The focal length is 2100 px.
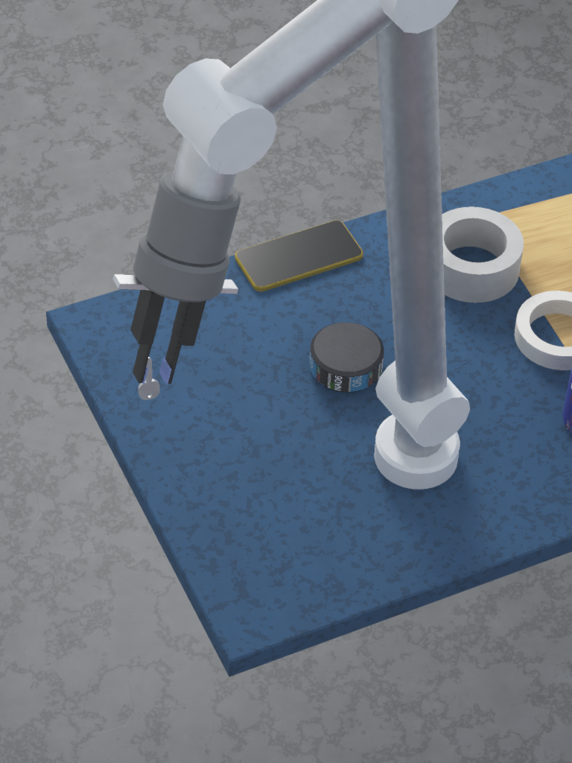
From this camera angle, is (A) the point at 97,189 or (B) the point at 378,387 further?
(A) the point at 97,189

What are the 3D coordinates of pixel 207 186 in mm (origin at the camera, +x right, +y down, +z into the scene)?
(-69, -172, 1854)

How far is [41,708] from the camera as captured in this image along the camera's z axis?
9.902 feet

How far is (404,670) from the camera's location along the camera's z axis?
3080 millimetres

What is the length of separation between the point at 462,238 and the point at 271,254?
23.4 cm

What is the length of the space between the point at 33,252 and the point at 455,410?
1543 mm

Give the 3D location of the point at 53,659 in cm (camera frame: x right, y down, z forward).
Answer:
(-34.1, 40.8, 307.5)

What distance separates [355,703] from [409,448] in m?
0.844

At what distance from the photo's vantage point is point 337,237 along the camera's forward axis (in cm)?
256.5

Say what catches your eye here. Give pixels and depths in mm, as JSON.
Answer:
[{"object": "key", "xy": [149, 384], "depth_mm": 1980}]

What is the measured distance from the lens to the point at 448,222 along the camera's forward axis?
8.300ft

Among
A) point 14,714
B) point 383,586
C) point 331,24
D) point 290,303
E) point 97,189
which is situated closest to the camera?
point 331,24

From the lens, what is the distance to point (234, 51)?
401.3 centimetres

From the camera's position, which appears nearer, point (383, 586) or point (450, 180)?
point (383, 586)

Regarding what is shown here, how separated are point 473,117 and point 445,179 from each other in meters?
0.183

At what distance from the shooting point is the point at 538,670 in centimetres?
308.7

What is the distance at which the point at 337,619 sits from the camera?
219.6 cm

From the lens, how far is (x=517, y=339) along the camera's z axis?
2.460m
